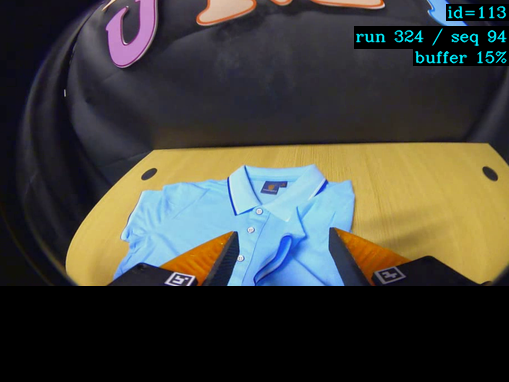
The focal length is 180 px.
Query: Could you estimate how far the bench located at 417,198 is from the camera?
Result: About 6.9 inches.
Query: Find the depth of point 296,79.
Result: About 12.2 inches.
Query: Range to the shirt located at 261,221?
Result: About 9.4 inches.
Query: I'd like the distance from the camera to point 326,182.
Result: About 10.8 inches.
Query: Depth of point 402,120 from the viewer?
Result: About 11.0 inches.
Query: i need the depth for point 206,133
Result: About 17.9 inches.
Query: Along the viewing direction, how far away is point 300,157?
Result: About 14.2 inches.
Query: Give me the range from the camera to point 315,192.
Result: About 10.2 inches.
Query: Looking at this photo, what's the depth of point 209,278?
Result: About 2.7 inches.
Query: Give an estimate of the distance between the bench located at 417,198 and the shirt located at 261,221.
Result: About 9.9 inches.
